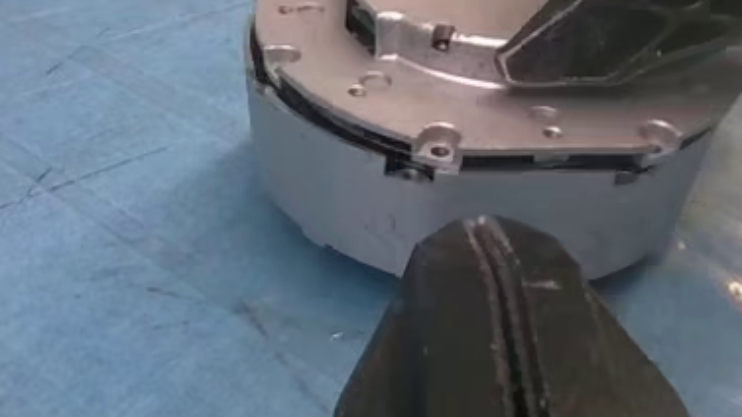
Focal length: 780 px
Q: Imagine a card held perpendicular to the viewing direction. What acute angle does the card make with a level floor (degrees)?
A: ~51 degrees
